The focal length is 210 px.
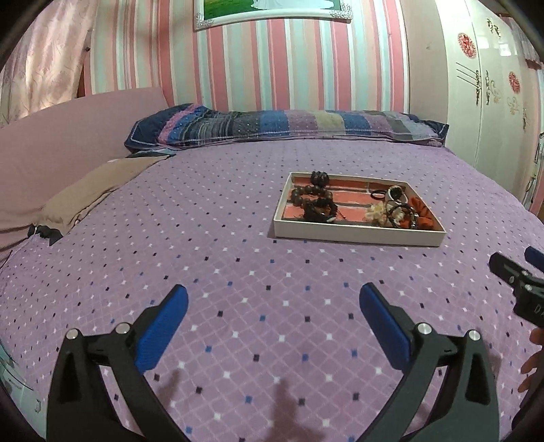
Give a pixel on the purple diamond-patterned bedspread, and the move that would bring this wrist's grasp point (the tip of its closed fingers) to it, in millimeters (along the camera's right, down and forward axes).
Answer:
(211,258), offset (-100, 24, 201)

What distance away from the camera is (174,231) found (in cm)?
40.9

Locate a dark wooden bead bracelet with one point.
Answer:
[311, 196]

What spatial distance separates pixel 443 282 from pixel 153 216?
0.62 meters

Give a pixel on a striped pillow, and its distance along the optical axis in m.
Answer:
(289, 126), 1.103 m

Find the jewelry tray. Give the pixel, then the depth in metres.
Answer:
[357,233], 0.336 metres

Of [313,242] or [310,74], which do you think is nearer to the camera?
[313,242]

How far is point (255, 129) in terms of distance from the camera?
1120 millimetres

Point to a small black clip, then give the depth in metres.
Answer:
(320, 177), 0.502 metres

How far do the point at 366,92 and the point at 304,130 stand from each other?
0.96m

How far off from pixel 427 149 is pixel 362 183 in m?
0.90

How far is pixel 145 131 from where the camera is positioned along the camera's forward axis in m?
1.17

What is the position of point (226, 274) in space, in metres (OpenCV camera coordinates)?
(-0.068, 0.076, 0.302)

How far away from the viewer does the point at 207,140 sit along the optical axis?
114.4 centimetres

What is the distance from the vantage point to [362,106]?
1.52 metres

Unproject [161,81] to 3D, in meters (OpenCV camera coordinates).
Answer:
(-1.069, -1.366, 1.470)

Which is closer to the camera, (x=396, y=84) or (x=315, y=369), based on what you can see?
(x=315, y=369)

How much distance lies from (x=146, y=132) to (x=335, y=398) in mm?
1609

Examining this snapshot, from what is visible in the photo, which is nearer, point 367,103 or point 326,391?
point 326,391

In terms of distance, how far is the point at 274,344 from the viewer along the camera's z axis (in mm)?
207

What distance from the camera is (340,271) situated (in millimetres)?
291

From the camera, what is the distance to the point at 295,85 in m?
1.49
